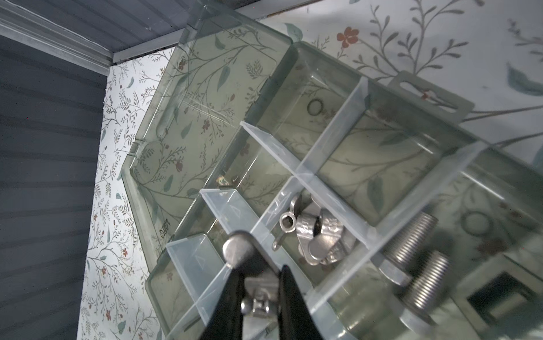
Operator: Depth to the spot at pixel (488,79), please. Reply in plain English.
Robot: The camera is separated from the spot at pixel (488,79) by 5.5 in.
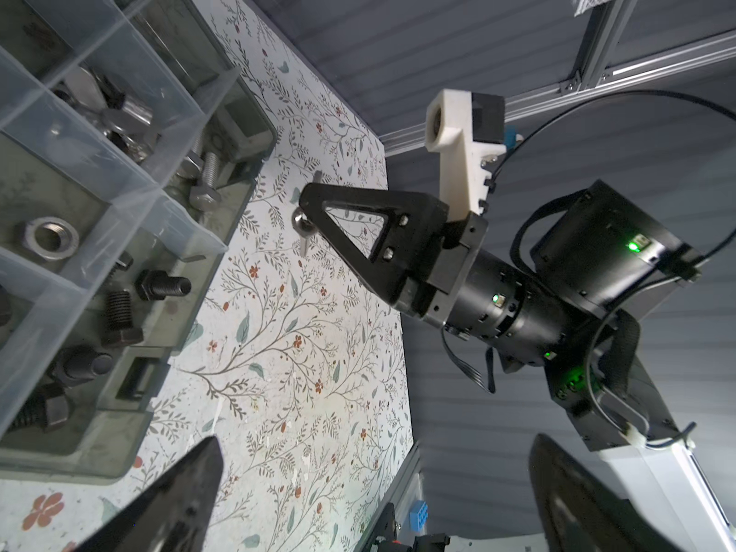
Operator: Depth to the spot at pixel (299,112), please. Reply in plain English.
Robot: The camera is separated from the spot at pixel (299,112) by 18.0 in.
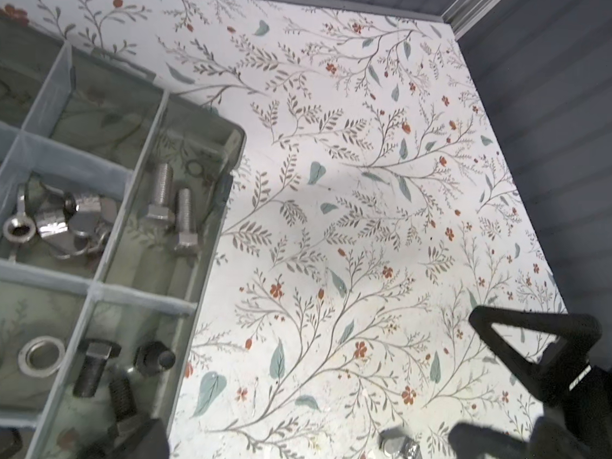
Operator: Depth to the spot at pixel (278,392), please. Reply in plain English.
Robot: The camera is separated from the spot at pixel (278,392) by 12.8 in.
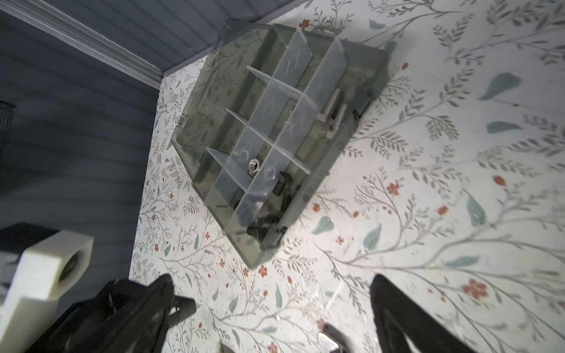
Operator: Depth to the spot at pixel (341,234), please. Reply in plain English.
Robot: The camera is separated from the spot at pixel (341,234) by 10.0 in.
